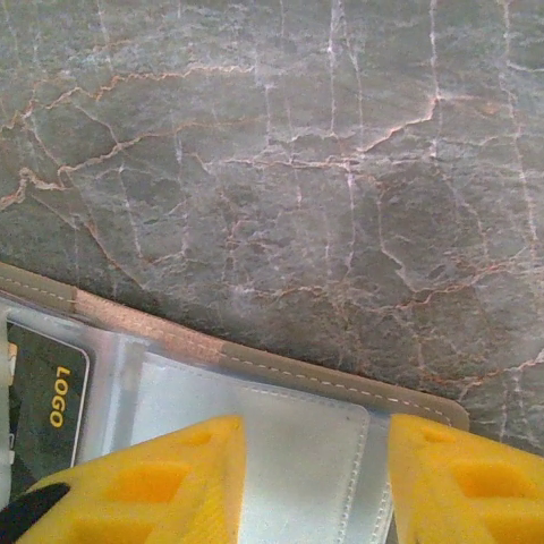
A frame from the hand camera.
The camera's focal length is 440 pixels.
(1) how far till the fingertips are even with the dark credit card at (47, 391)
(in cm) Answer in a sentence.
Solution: The along-axis distance from the fingertips to the dark credit card at (47, 391) works out to 1.7 centimeters.
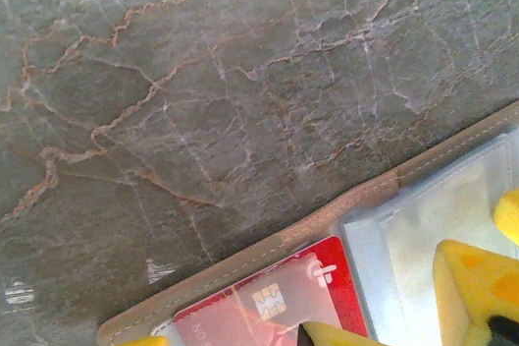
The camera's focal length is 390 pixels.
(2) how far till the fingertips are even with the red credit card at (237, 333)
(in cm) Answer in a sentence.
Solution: The along-axis distance from the fingertips to the red credit card at (237, 333) works out to 1.7 centimeters.
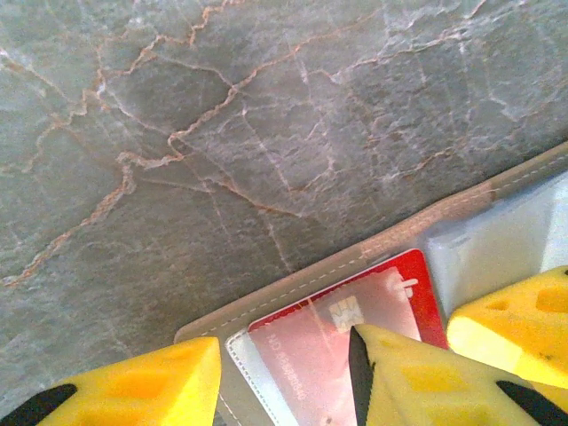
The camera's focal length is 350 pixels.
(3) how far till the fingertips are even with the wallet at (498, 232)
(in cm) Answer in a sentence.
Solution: The along-axis distance from the fingertips to the wallet at (498, 232) works out to 2.6 centimeters.
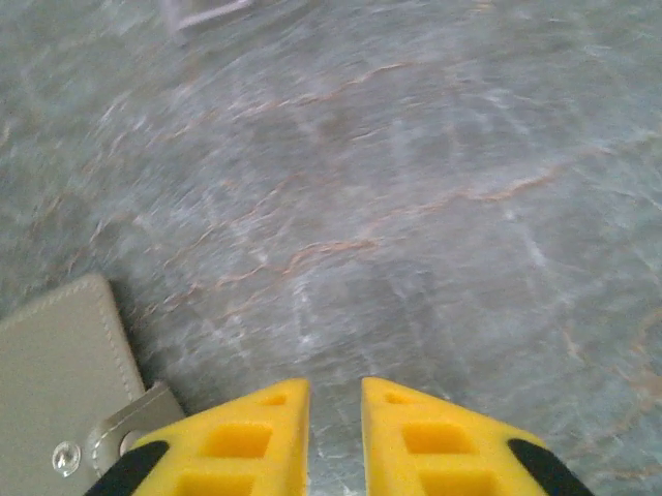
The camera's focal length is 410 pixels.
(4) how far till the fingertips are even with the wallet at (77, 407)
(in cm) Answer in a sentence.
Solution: The along-axis distance from the fingertips to the wallet at (77, 407) works out to 2.7 centimeters.
